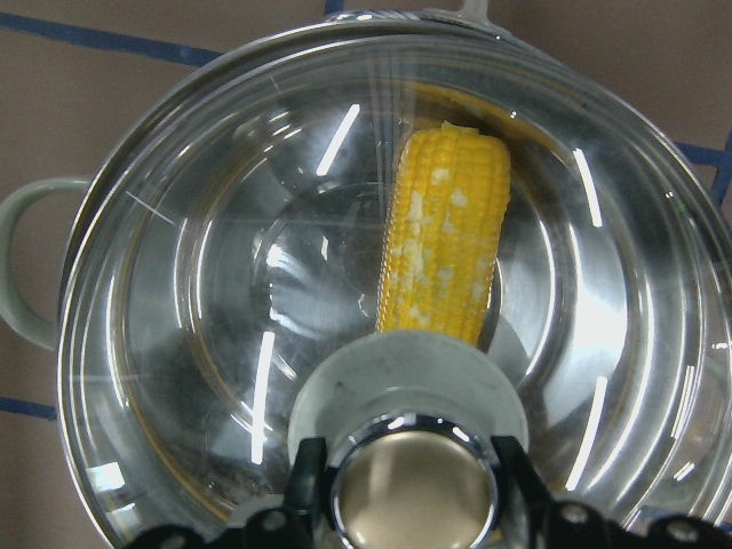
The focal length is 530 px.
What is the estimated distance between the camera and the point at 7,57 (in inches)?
11.84

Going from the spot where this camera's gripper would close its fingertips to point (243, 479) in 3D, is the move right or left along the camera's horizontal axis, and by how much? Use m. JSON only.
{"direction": "left", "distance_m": 0.072}

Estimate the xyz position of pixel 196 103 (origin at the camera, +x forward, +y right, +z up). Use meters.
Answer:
(0.177, -0.059, 0.056)

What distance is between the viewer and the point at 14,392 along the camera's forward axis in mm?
349

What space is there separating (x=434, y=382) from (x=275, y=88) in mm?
114

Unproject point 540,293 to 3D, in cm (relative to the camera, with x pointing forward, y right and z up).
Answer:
(27.7, 8.8, -1.2)

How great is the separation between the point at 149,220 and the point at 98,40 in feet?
0.525

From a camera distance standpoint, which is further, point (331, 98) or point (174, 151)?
point (331, 98)

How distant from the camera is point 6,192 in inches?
12.54

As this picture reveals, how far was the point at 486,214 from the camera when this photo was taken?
8.75 inches

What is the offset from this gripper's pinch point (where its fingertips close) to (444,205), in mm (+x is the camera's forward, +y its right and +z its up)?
(62, 19, 88)

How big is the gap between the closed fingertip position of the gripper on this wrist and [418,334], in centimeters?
4.1

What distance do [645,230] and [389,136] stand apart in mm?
114

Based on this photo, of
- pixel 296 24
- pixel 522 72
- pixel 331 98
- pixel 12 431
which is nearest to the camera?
pixel 522 72

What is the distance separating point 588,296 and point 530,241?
0.040m

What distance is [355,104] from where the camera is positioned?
0.219m

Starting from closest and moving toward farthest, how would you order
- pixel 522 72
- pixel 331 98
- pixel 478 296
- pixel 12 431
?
pixel 522 72 < pixel 331 98 < pixel 478 296 < pixel 12 431

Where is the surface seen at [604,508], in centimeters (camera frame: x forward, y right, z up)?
(22.0, 9.7, -9.9)

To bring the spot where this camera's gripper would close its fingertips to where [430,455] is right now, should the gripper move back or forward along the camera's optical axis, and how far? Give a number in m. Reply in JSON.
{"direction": "back", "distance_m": 0.025}

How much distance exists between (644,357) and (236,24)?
0.883 feet

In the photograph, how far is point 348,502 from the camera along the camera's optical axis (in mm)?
134

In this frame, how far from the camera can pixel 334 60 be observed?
0.589 feet

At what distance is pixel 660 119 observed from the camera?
0.999 ft

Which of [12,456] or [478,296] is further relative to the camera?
[12,456]

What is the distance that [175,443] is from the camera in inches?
9.10

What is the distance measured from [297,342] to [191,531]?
0.596 feet

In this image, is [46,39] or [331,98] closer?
[331,98]
